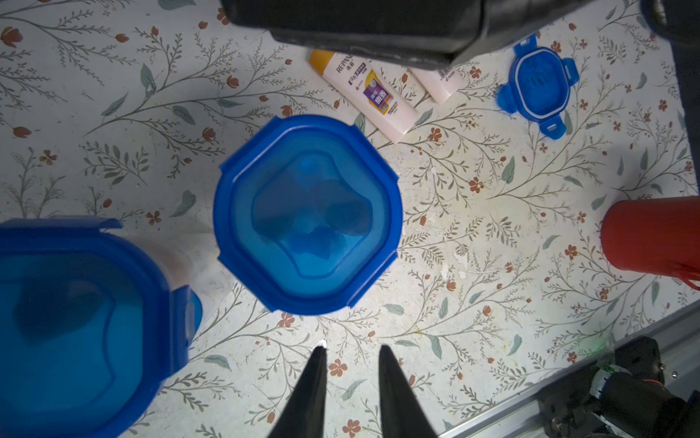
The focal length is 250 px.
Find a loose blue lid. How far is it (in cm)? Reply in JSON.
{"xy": [537, 87], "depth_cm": 30.7}
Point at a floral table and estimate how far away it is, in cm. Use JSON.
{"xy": [492, 227], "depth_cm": 29.7}
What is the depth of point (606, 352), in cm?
32.5
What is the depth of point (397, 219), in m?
0.11
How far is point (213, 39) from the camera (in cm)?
23.5
